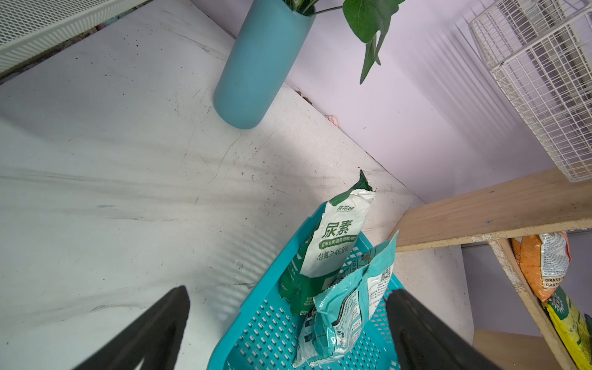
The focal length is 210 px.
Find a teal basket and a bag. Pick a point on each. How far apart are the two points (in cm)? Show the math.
Teal basket: at (257, 343), depth ≈ 29.3 cm
Bag: at (309, 275), depth ≈ 26.2 cm
Gap across the image ≈ 12.4 cm
Depth gap = 29.3 − 26.2 = 3.1 cm
Straight-line distance = √(gap across the image² + depth gap²) = √(12.4² + 3.1²) = 12.8 cm
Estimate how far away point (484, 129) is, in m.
0.481
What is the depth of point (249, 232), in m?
0.347
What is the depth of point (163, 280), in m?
0.265
